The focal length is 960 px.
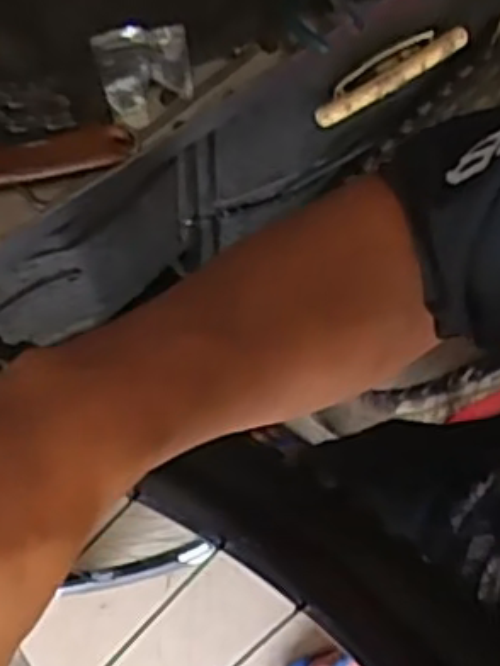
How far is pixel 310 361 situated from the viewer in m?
0.373

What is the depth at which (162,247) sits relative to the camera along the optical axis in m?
0.872

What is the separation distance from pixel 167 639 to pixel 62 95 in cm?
90.0

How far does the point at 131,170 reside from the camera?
25.32 inches

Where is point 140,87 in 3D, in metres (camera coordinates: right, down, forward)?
(-0.074, -0.162, 0.647)

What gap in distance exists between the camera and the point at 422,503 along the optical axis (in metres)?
0.654

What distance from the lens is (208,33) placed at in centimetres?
66.3

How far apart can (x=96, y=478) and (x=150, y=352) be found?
5.1 centimetres

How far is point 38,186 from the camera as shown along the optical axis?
0.634 metres

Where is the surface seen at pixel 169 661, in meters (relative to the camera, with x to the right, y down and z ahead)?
(-0.115, 0.466, 1.319)

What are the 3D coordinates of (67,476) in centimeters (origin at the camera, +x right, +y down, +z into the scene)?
(-5.4, 4.3, 27.7)

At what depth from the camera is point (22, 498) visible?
26.5 centimetres

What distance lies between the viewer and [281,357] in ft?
1.177

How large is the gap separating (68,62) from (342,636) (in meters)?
0.412

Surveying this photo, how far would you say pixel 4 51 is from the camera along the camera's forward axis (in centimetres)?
66.1
